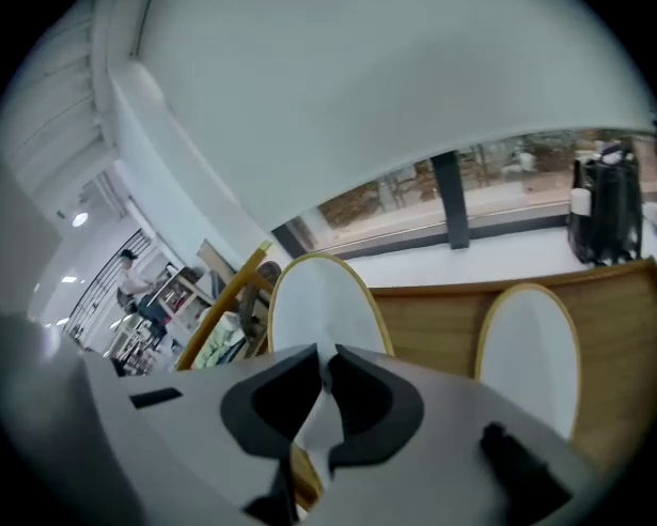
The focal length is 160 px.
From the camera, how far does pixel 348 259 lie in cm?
93.2

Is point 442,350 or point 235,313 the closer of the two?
point 442,350

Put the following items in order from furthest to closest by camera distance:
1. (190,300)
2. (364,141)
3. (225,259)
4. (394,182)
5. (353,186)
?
(190,300) → (225,259) → (394,182) → (353,186) → (364,141)

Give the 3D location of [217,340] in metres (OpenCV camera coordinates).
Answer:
(-0.662, 0.461, 0.793)

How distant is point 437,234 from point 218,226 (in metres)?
1.048

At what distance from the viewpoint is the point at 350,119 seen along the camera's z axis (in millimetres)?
351

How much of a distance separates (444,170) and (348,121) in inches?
12.02

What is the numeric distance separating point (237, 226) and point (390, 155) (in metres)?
0.818

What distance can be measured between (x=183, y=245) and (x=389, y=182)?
86.81 inches

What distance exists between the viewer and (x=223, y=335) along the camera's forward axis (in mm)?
800

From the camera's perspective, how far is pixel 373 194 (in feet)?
2.597

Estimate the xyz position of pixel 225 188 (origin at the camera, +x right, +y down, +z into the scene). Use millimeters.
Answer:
(-580, -424, 779)

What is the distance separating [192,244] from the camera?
4.074 ft

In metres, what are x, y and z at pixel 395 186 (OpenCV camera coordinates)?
(0.322, -0.366, 0.702)

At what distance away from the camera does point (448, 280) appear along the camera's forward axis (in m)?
0.470

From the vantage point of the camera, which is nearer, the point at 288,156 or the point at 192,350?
the point at 192,350

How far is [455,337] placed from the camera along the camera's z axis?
5.48 inches

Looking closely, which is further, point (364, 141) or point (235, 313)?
point (235, 313)

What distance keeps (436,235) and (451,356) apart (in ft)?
1.962

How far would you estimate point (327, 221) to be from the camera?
3.657 feet

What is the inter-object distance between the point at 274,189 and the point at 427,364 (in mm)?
757

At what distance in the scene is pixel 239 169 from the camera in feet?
2.113

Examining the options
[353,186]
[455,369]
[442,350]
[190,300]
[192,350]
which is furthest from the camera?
[190,300]
